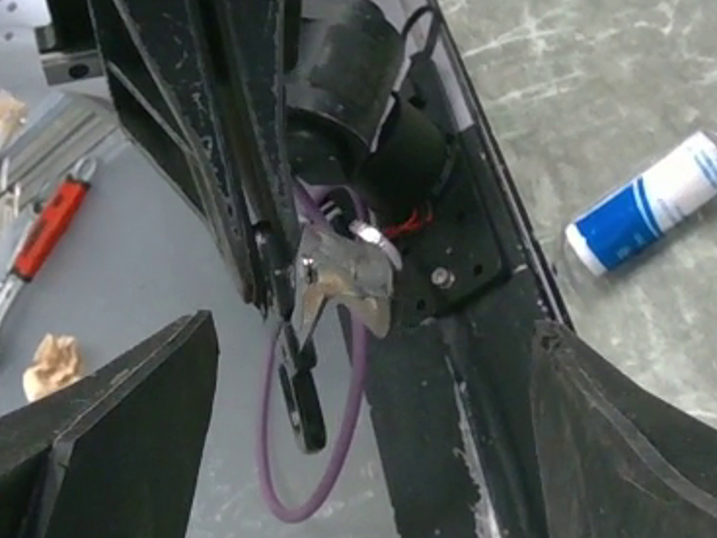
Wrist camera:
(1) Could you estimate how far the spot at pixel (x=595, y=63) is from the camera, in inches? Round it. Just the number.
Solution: 19
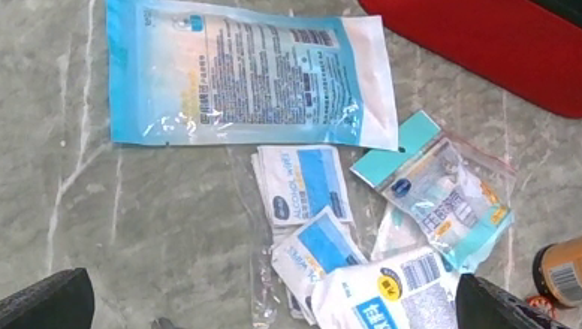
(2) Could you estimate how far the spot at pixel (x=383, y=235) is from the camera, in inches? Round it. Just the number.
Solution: 15
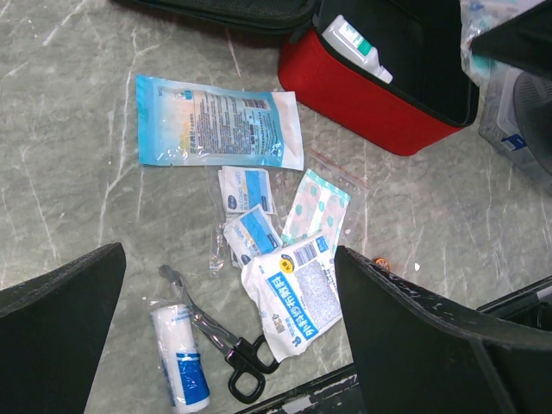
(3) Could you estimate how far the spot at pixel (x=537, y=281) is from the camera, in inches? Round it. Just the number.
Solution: 22
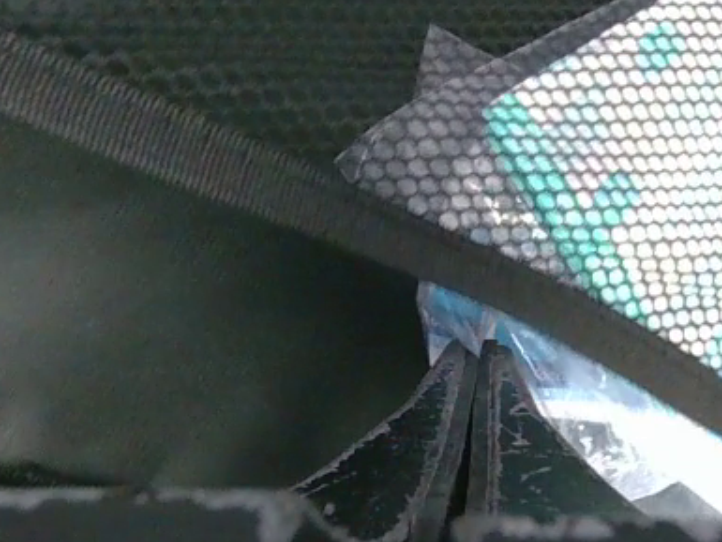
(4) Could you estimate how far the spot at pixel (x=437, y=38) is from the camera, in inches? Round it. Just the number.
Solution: 6
